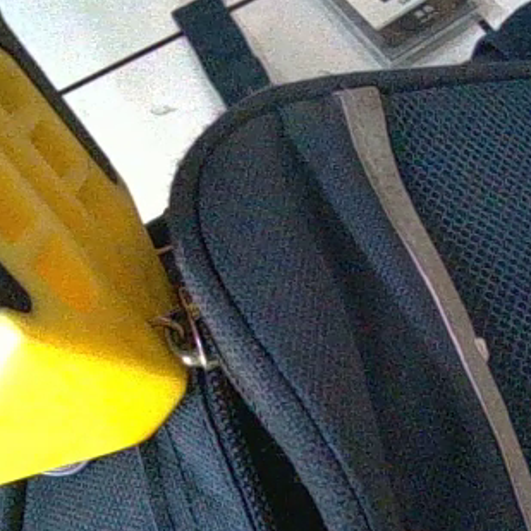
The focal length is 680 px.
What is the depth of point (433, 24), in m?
0.301
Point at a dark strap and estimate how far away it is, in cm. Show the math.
Location: (236, 74)
Edges: (200, 61), (243, 35)
Apparent span = √((243 - 200)² + (61 - 35)²) = 50 px
Actual span ≈ 2.4 cm
Depth = focal length · actual span / apparent span = 680 · 2.4 / 50 = 32.6 cm
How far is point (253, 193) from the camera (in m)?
0.111
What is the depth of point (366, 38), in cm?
30.6
